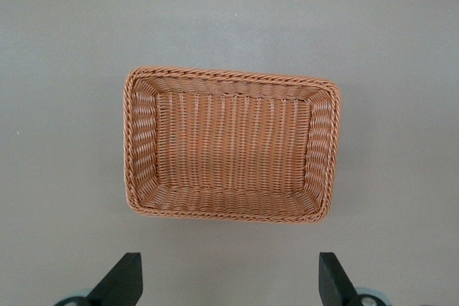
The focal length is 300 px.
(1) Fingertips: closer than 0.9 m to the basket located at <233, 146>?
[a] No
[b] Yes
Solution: b
